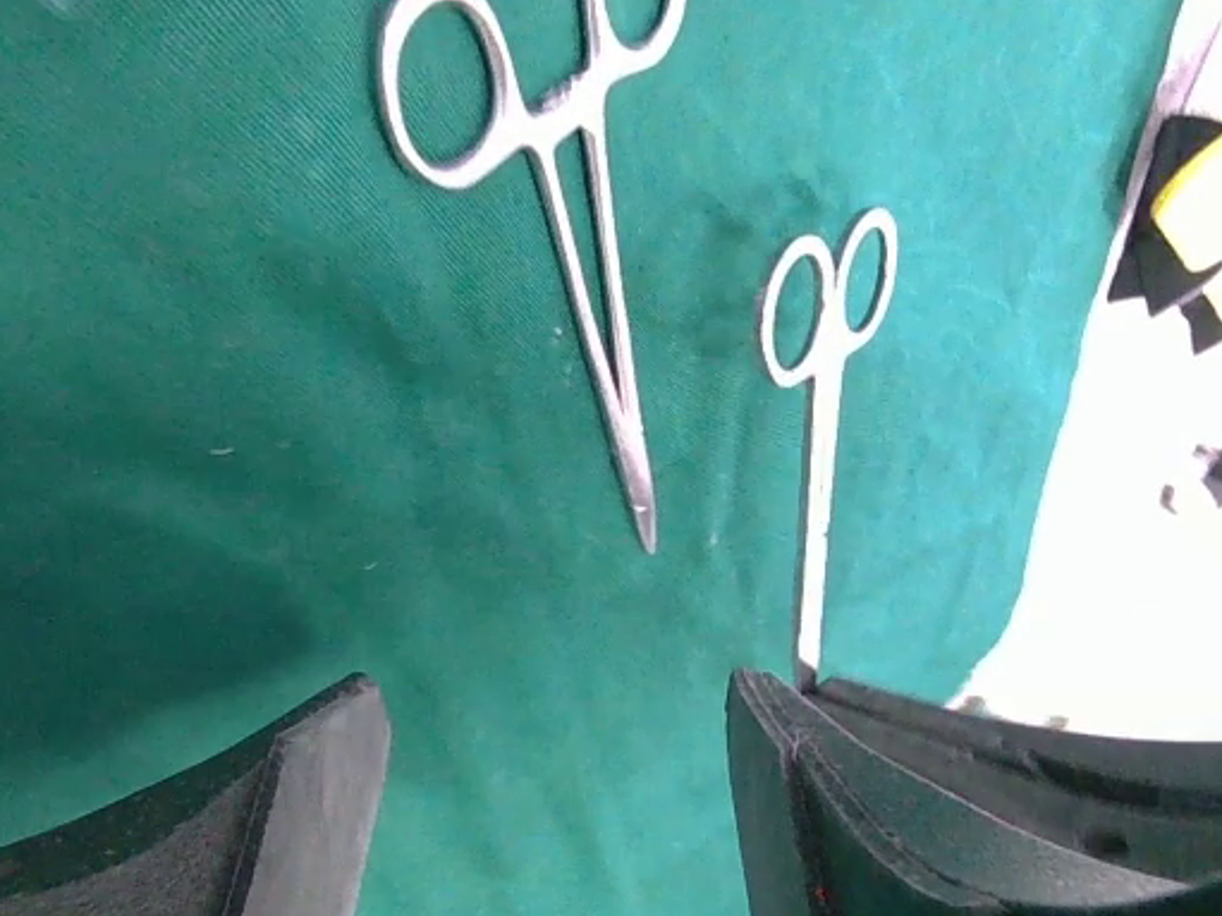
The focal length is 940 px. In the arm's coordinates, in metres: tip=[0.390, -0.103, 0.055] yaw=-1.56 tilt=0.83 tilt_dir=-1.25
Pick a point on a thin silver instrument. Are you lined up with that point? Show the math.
Thin silver instrument: at (572, 108)
Spot straight below the gripper: (419, 598)
Error right in the image: about 0.038 m
Error up in the image: about 0.076 m
Image right, in the arm's axes = (cos(yaw), sin(yaw)) = (cos(-1.56), sin(-1.56)) = (0.011, -1.000)
Image up, in the arm's axes = (-sin(yaw), cos(yaw)) = (1.000, 0.011)
Move = error right * image right + error up * image up = 0.038 * (0.011, -1.000) + 0.076 * (1.000, 0.011) = (0.076, -0.037) m
New position = tip + move = (0.390, -0.103) + (0.076, -0.037) = (0.466, -0.140) m
Distance to move = sqrt(0.076^2 + (-0.037)^2) = 0.085 m
Lined up (within 0.02 m)? 0.085 >= 0.02, so no
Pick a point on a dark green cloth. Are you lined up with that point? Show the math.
Dark green cloth: at (211, 412)
Spot straight below the gripper: (419, 598)
Error right in the image: about -0.027 m
Error up in the image: about 0.048 m
Image right, in the arm's axes = (cos(yaw), sin(yaw)) = (cos(-1.56), sin(-1.56)) = (0.011, -1.000)
Image up, in the arm's axes = (-sin(yaw), cos(yaw)) = (1.000, 0.011)
Move = error right * image right + error up * image up = -0.027 * (0.011, -1.000) + 0.048 * (1.000, 0.011) = (0.048, 0.028) m
New position = tip + move = (0.390, -0.103) + (0.048, 0.028) = (0.438, -0.075) m
Distance to move = sqrt(0.048^2 + 0.028^2) = 0.056 m
Lined up (within 0.02 m)? 0.056 >= 0.02, so no
